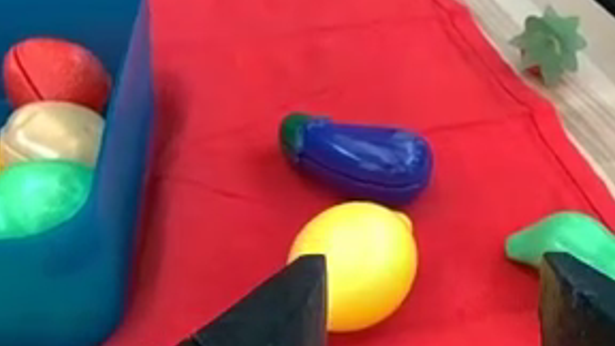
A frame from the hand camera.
The 3D distance between the surface at <285, 287> and the surface at <519, 257> comes to 8 inches.
Looking at the surface at <223, 82> and the surface at <285, 287>, what sits nearer the lens is the surface at <285, 287>.
The 3D distance between the surface at <223, 82> and the surface at <131, 144> comes to 4 inches.
From where the picture was taken, the surface at <560, 127> is about 13 inches away.
From the lens, the surface at <233, 332> is about 3 inches away.
The surface at <519, 257> is at a depth of 10 inches.
